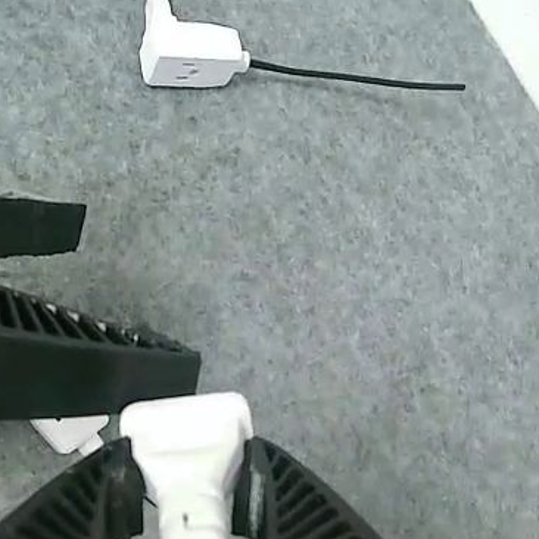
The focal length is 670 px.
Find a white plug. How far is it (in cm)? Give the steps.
Pixel: (183, 53)
Edges: (143, 39), (241, 43)
Size in the image = √((241 - 143)² + (43 - 39)²) = 98 px
Real size ≈ 5.3 cm
Distance from the camera = focal length × real size / size in the image = 670 × 5.3 / 98 = 36.2 cm
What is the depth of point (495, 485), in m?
0.396
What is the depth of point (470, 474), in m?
0.392
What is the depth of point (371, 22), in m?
0.436
